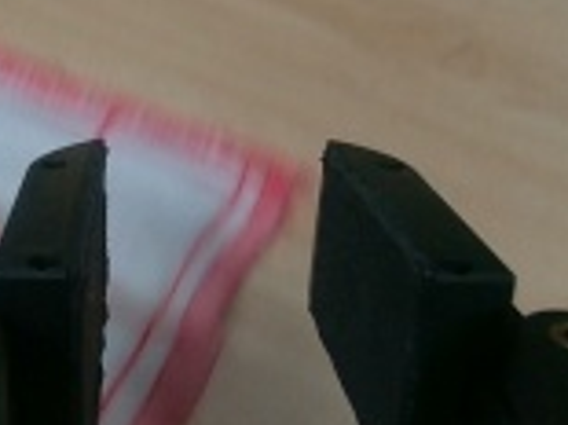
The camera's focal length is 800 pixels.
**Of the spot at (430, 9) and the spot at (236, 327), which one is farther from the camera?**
The spot at (430, 9)

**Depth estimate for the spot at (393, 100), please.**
21.0 cm

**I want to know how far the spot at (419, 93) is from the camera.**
21.3 cm

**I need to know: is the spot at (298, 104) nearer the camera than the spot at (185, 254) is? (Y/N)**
N

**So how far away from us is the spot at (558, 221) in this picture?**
20.1 cm

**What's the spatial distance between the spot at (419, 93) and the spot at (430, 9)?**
3.1 cm

